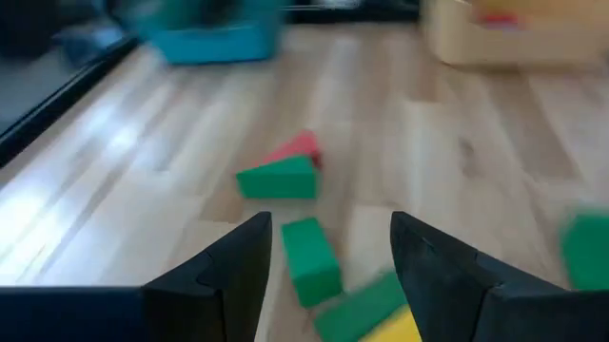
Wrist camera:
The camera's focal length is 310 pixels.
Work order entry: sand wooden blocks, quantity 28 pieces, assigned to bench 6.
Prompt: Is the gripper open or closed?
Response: It's open.

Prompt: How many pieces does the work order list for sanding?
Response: The work order lists 28 pieces.

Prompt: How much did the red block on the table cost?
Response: Can't tell from the photo.

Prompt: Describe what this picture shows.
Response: A black gripper's two fingers are over a wooden surface with green, red and yellow blocks on it, and blurry blue and tan containers in the background.

Prompt: How far do the arm's fingertips sit from the green block at (308, 258), in mm?
Response: Roughly 97 mm.

